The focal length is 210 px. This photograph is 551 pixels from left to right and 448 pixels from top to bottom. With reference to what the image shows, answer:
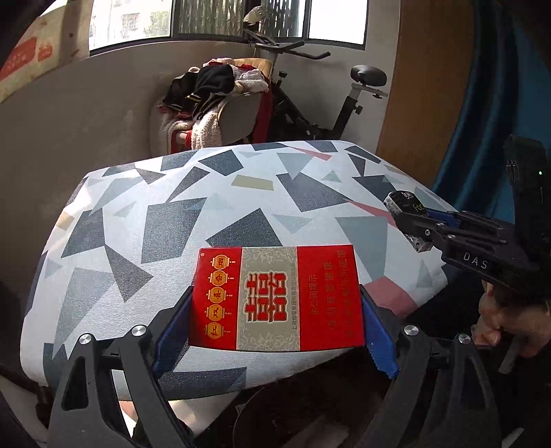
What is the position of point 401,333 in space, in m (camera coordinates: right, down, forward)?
(0.052, 0.042, 0.068)

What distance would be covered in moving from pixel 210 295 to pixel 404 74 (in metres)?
0.876

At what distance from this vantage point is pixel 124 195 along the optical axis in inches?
14.90

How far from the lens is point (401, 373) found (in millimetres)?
48

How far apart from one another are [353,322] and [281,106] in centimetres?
135.3

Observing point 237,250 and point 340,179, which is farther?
point 340,179

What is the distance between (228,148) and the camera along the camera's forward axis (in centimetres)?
57.7

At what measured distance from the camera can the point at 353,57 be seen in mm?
949

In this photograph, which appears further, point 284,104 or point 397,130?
point 284,104

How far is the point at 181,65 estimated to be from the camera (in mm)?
920

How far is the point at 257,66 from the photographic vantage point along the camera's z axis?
94.4cm

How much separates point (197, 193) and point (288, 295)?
34.8 centimetres

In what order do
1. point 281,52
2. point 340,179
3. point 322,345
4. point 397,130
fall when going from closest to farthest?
point 322,345 < point 340,179 < point 397,130 < point 281,52

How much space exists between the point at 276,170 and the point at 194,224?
0.239 m

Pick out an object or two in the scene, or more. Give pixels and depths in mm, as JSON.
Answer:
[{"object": "tissue pack", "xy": [403, 201], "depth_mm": 176}]

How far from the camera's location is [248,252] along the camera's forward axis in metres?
0.113

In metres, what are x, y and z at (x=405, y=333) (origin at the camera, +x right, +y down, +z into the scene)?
(0.053, 0.042, 0.066)

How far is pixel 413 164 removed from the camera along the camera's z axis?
26.63 inches
